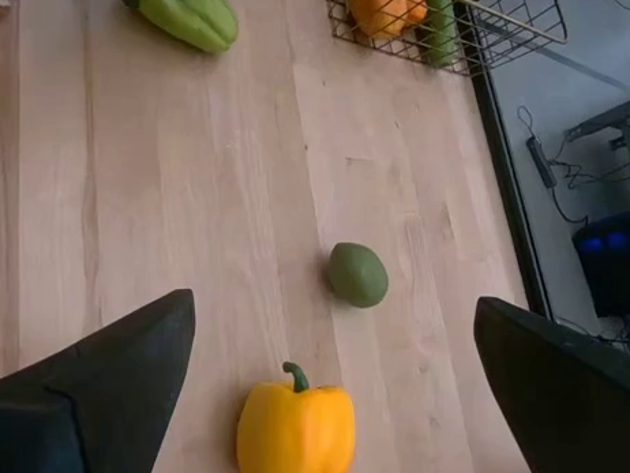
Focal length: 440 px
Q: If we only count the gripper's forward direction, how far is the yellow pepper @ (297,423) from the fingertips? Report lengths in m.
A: 0.121 meters.
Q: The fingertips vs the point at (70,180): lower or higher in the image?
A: Lower.
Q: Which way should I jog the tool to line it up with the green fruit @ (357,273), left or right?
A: Right.
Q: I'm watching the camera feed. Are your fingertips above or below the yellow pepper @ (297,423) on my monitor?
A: Above.
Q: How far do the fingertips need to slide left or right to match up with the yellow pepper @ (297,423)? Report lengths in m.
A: Left 0.012 meters.
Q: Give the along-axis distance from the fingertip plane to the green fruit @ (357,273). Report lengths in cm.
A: 23.9 centimeters.
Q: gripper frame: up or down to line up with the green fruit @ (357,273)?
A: Down.
